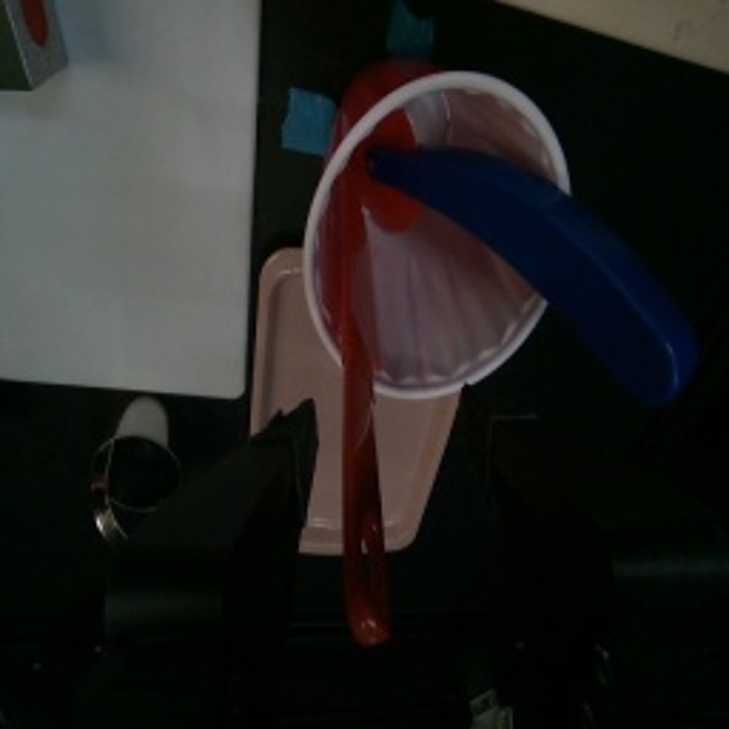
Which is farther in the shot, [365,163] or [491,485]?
[365,163]

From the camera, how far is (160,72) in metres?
0.21

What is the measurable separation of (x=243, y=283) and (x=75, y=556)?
25.0cm

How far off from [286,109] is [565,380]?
258 millimetres

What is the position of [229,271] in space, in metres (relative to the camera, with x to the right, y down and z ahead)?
(-0.082, -0.042, 0.265)

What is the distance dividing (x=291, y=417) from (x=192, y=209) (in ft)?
0.52

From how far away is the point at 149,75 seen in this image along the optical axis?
210 millimetres

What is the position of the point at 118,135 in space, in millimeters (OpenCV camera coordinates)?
(-125, -86, 221)

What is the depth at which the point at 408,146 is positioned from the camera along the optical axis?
0.654 ft

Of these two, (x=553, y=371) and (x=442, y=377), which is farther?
(x=553, y=371)

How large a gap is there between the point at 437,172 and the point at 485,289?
1.76 inches

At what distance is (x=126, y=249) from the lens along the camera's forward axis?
0.25 m

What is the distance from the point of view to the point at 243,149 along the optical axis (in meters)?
0.23

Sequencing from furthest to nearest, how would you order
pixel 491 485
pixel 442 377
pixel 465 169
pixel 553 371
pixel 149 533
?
pixel 553 371 > pixel 442 377 > pixel 465 169 > pixel 491 485 > pixel 149 533

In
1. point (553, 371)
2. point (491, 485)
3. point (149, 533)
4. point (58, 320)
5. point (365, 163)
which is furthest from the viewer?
point (553, 371)

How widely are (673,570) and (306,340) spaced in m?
0.25

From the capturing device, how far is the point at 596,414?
0.38 metres

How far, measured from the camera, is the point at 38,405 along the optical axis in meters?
0.29

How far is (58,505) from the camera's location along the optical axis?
33.7 centimetres

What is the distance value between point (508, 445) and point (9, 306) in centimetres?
28.5

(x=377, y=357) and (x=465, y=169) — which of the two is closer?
(x=465, y=169)

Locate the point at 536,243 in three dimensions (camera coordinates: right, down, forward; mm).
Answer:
(60, -32, 156)

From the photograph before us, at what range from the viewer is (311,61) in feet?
0.72
